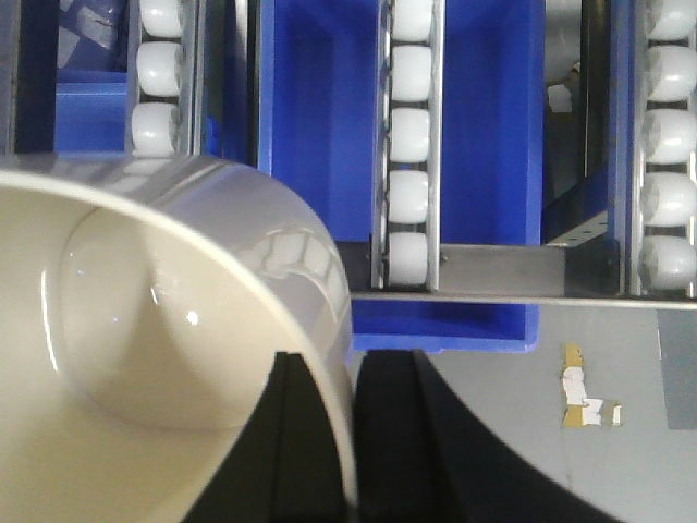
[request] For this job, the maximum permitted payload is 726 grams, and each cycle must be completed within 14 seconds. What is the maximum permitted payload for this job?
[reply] The maximum permitted payload is 726 grams.
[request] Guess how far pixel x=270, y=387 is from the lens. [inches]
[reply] 3.8
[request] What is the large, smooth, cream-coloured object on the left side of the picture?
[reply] It is a hollow, rounded vessel that resembles a cup or bowl.
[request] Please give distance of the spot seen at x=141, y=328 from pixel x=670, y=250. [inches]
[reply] 10.3
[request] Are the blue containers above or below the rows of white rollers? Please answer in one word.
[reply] Below
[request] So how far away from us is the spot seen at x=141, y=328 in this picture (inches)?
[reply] 6.9
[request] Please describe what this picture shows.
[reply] The picture shows a cream-coloured, cup-like object beside black gripper fingers, above a metal rack with rows of white rollers, blue containers and a grey surface below.
